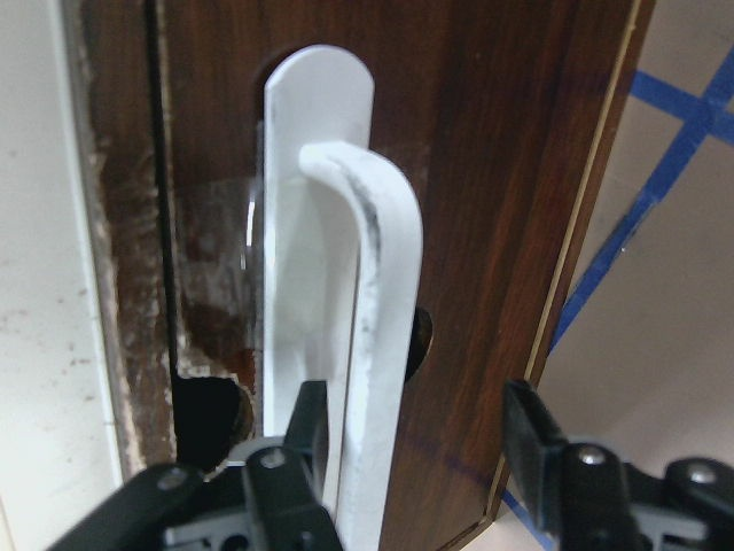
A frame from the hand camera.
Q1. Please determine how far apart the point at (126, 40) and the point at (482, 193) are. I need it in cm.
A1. 12 cm

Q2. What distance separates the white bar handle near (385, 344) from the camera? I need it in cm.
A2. 12 cm

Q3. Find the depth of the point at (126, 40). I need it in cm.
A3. 10 cm

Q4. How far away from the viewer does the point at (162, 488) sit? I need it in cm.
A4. 10 cm

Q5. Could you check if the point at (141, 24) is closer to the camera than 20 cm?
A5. yes

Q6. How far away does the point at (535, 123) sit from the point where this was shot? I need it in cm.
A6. 19 cm

